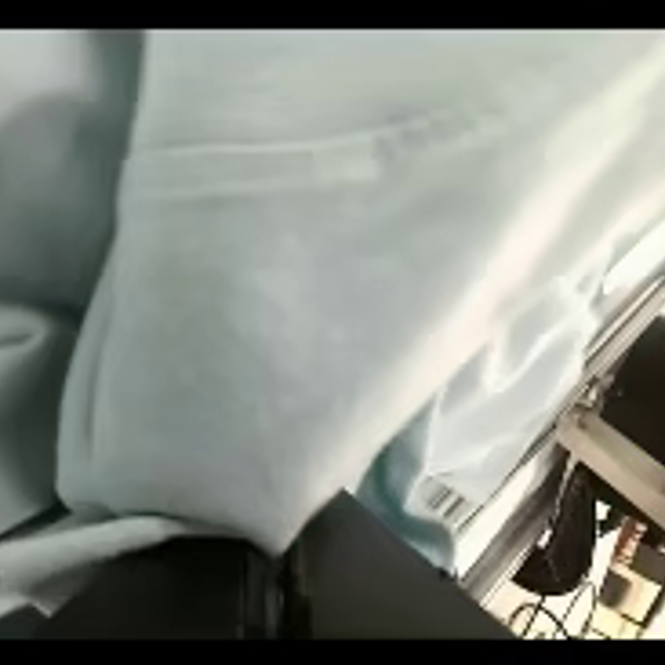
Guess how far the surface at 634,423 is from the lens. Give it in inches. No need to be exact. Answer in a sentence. Its depth is about 25 inches.
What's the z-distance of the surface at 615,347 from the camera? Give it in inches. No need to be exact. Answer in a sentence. That's 24 inches.
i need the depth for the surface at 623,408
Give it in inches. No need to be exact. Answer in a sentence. The camera is 25 inches from the surface at 623,408.
